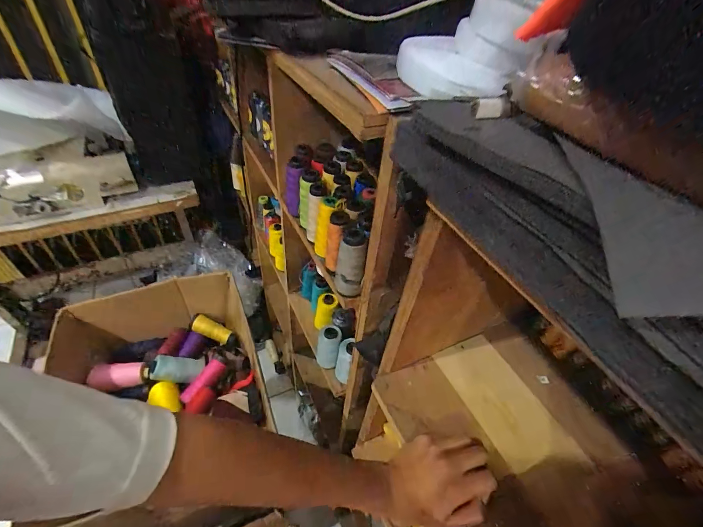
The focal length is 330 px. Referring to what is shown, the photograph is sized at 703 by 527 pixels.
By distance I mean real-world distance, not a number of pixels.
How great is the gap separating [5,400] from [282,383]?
1.347 metres

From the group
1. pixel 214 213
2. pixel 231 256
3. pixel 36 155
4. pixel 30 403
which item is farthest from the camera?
pixel 214 213

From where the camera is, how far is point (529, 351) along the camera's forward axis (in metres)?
0.556

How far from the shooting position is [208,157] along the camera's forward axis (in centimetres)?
132.9

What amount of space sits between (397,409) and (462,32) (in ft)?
1.542

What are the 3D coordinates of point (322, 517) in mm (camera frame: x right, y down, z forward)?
(-99, 850, 1113)

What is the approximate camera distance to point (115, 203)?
1076 mm

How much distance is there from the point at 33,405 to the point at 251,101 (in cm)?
76.3

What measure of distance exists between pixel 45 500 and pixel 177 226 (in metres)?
1.748

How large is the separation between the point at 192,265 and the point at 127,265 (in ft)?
1.248

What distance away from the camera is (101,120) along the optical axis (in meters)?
1.034

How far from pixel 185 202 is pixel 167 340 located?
1.709 feet

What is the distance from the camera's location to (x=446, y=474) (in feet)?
1.176

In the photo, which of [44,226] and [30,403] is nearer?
[30,403]

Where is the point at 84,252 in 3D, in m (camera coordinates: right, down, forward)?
(-1.312, -0.056, 1.634)

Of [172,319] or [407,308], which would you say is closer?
[407,308]

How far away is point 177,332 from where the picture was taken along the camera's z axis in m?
0.865

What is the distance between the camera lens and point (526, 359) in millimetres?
558

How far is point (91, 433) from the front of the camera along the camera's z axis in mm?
215

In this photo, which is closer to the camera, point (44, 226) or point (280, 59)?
point (280, 59)

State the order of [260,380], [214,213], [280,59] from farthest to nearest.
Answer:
[214,213] > [260,380] > [280,59]

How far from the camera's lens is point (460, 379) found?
491mm

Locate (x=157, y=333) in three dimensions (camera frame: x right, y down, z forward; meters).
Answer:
(-0.499, 0.180, 0.859)
